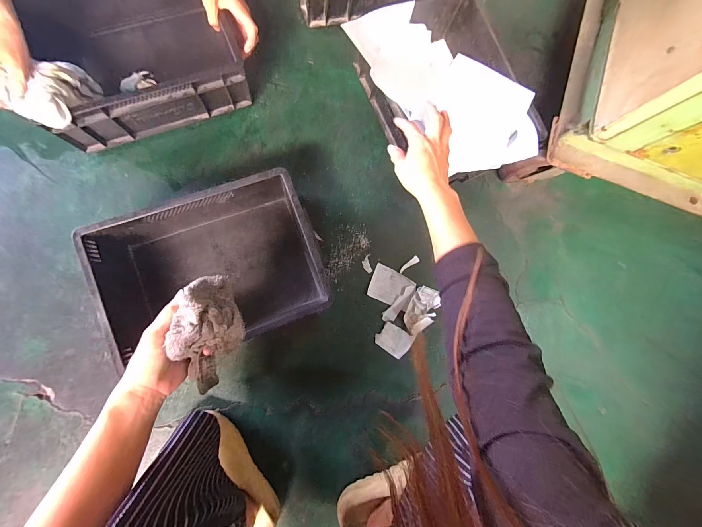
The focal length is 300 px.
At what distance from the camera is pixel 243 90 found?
1.904 feet

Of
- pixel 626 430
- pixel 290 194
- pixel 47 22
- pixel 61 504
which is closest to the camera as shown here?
pixel 61 504

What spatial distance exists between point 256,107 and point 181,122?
0.492 feet

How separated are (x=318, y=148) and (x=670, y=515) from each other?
1.45 m

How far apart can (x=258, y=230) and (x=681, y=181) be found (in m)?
0.79

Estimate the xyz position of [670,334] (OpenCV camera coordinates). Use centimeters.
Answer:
(90.7, 20.0, 85.5)

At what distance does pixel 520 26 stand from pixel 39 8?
100.3cm

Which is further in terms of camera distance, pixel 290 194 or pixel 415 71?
pixel 415 71

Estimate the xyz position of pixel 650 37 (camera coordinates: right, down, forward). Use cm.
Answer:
(40.9, -30.8, 41.1)

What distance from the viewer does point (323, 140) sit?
639mm

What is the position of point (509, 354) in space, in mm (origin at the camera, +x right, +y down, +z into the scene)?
(142, 82, 270)

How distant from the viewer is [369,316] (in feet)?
2.01

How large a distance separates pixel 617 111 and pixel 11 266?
3.320 feet

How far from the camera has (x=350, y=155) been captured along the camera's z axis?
644 millimetres

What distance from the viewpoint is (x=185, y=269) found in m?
0.57

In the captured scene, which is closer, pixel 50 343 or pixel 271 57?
pixel 50 343

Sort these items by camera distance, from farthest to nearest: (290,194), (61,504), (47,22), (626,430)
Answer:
(626,430)
(47,22)
(290,194)
(61,504)

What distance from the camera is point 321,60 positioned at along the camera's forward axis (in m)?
0.65

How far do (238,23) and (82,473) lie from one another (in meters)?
0.67

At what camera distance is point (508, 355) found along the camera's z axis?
0.27 m

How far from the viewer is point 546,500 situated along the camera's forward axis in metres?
0.18

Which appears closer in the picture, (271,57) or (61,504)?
(61,504)

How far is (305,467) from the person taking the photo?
572 millimetres
